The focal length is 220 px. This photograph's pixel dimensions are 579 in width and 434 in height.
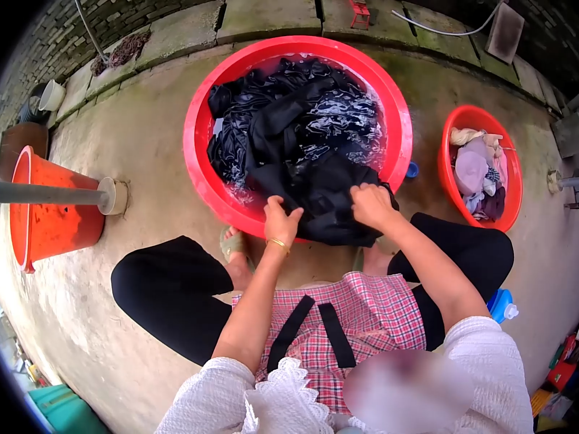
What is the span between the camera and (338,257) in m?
0.755

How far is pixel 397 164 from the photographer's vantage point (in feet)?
1.907

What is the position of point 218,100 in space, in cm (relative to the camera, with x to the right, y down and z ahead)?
(-23.9, -37.7, 63.5)

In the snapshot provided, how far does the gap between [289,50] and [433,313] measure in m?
0.926

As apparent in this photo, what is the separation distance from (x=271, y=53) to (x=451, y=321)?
3.100ft

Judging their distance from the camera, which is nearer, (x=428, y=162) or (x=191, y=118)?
(x=191, y=118)

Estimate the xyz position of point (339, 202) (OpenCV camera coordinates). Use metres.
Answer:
(0.124, -0.035, 0.545)

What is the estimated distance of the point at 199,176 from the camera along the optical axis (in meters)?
0.603

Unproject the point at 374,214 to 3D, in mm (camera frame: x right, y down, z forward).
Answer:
(167, -5, 418)

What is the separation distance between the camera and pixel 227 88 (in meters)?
0.627

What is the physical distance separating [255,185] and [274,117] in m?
0.225

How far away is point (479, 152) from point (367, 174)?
563 millimetres

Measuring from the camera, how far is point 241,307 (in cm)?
35.3

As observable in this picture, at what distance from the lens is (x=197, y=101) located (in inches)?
24.25

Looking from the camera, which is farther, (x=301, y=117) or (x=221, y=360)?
(x=301, y=117)

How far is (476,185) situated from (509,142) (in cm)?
40.1

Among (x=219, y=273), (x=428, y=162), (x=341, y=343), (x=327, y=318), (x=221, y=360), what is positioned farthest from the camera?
(x=428, y=162)

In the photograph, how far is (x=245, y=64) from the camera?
0.670 metres

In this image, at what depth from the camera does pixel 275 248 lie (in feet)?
1.436

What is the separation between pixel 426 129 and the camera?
0.758m

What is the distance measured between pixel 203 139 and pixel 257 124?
0.626 ft

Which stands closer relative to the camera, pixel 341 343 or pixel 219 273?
pixel 341 343

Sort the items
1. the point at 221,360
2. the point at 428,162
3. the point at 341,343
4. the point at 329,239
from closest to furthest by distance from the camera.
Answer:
the point at 221,360
the point at 341,343
the point at 329,239
the point at 428,162
